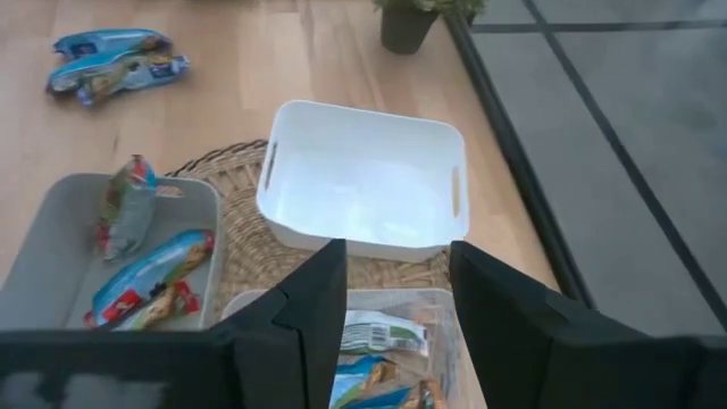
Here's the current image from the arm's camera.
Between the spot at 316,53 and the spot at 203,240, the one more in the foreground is the spot at 203,240.
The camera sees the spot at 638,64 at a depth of 2.30 m.
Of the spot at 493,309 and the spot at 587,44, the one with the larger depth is the spot at 587,44.
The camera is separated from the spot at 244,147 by 0.45 m.
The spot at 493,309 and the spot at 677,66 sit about 3.15 m from each other.
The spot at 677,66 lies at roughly 2.34 m from the camera.
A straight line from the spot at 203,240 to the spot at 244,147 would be 0.14 m long.
